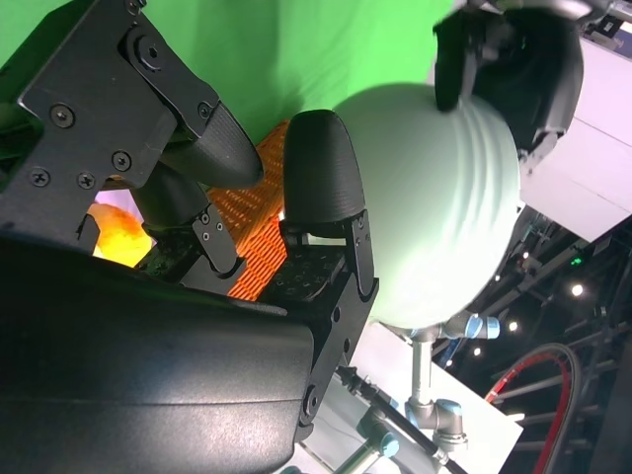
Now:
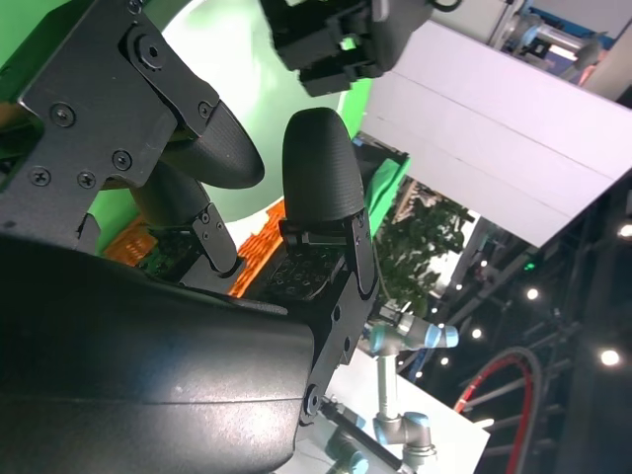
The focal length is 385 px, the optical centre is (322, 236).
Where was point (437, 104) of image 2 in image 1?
hidden
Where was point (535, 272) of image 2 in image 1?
[582, 267]
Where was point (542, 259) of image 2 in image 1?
[591, 254]
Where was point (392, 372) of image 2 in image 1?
[427, 359]
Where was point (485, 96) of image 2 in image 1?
hidden
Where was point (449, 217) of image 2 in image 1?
hidden
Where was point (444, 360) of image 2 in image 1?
[477, 351]
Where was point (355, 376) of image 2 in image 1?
[391, 359]
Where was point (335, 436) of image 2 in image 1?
[367, 416]
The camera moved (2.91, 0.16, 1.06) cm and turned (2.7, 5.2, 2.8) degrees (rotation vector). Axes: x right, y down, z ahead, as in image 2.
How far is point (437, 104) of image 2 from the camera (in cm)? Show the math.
Match in image 1: hidden, so can't triangulate
Depth by eye: about 255.1 cm
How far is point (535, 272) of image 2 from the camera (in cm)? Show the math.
Match in image 1: (582, 267)
Lens distortion: small
Corrected for the turn = (582, 267) rotated by (-2.7, -5.2, -2.8) degrees = (536, 272)
Shift in x = 536 - 535 = 1 px, too small to triangulate
Depth by eye: about 540.1 cm
